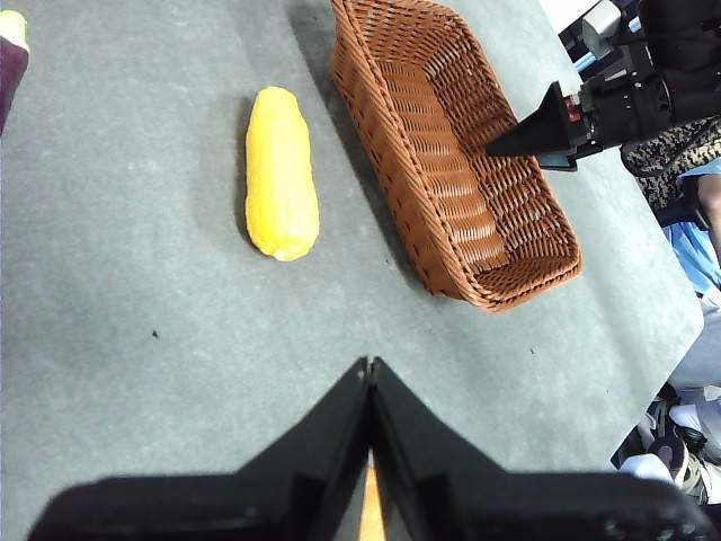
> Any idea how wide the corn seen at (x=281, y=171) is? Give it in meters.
0.043 m
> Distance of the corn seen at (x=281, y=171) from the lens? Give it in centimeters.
32.7 cm
